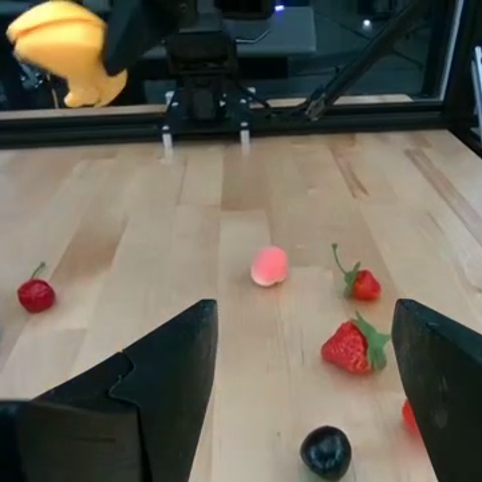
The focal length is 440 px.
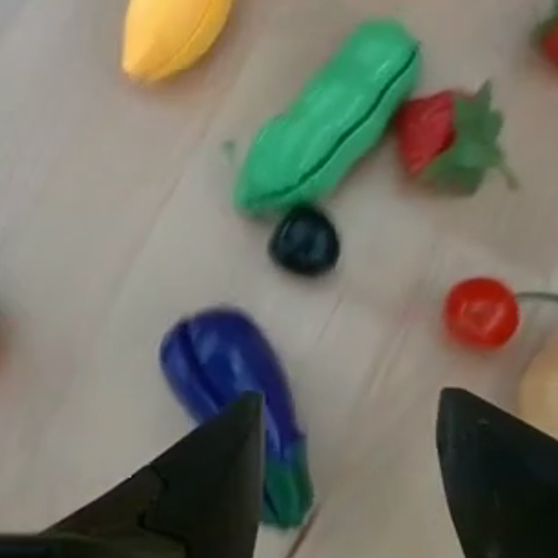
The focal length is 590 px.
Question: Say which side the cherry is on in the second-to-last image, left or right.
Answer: left

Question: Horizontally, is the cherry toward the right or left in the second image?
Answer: right

